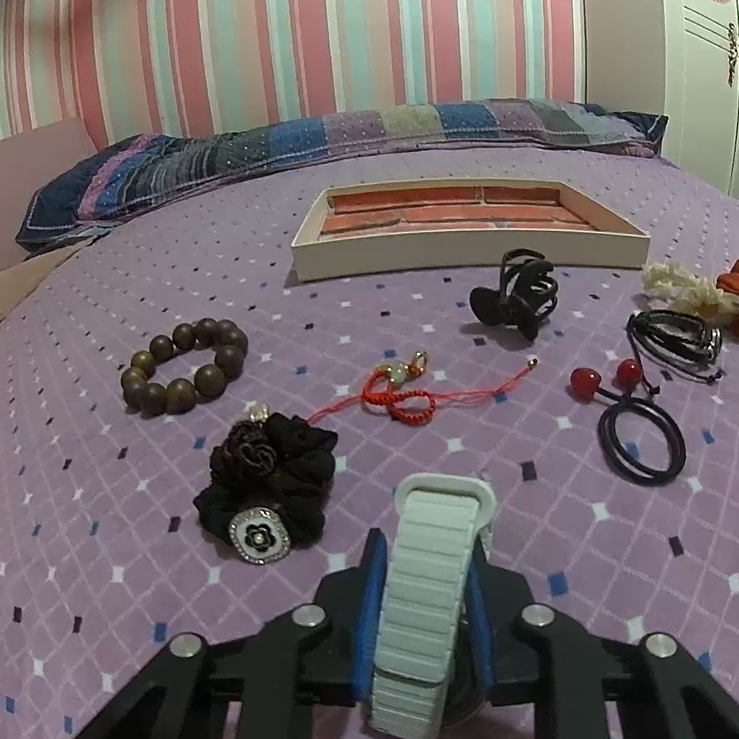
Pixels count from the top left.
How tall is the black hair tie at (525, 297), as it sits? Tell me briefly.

Its top is 4.3 cm up.

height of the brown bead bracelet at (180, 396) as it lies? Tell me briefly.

Its top is 1.8 cm up.

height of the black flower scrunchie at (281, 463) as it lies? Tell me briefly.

Its top is 3.2 cm up.

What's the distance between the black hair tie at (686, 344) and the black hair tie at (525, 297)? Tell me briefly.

Estimated: 10.6 cm.

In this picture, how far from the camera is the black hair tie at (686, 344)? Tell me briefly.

It's about 21.1 cm away.

